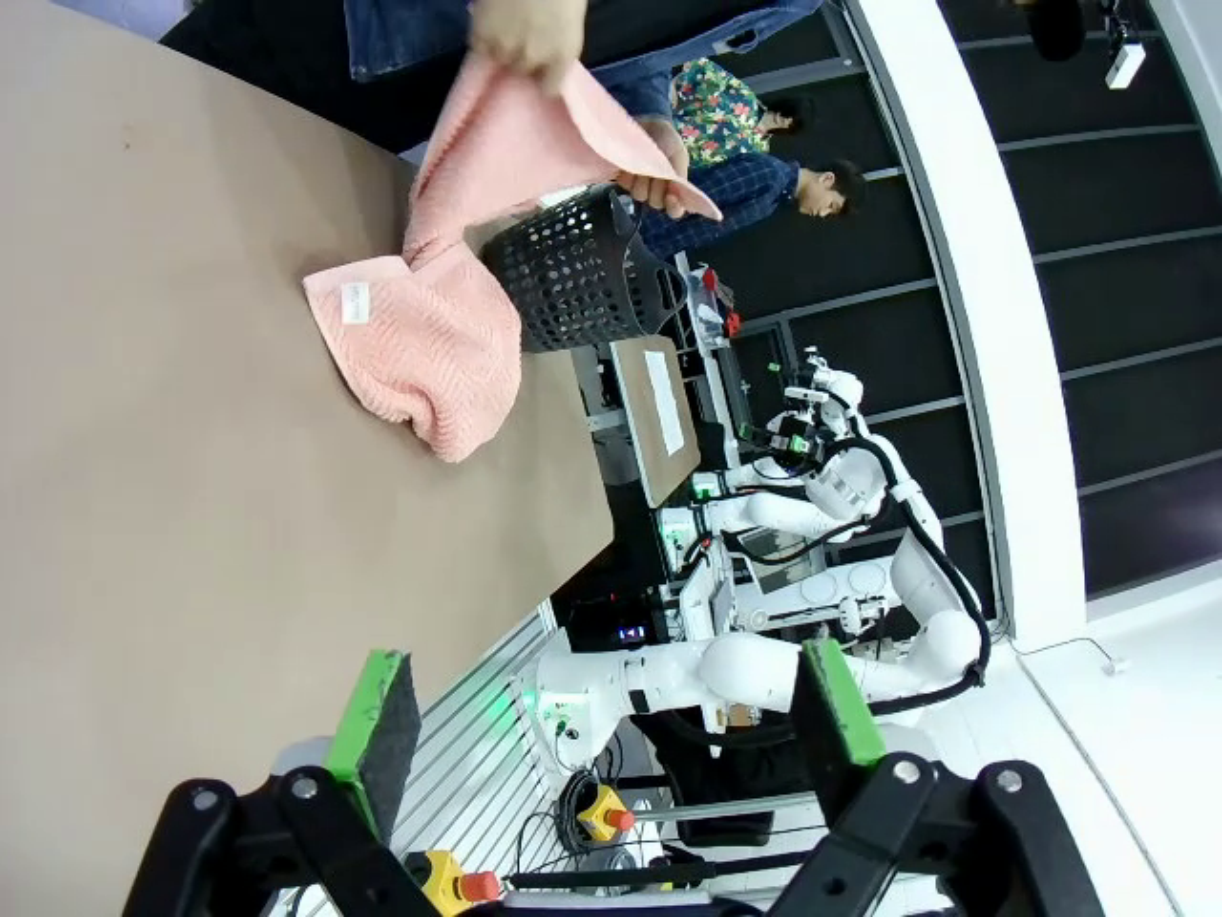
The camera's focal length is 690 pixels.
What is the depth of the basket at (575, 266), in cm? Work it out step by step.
Actual size: about 20.8 cm
Edge pixels: (555, 207), (615, 339)
Size in pixels = sqrt((615 - 555)^2 + (339 - 207)^2) = 145 px
Distance = focal length * actual size / size in pixels = 690 * 20.8 / 145 = 99.0 cm
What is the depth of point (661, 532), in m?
2.21
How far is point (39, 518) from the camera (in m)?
0.28
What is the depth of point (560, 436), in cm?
111.7
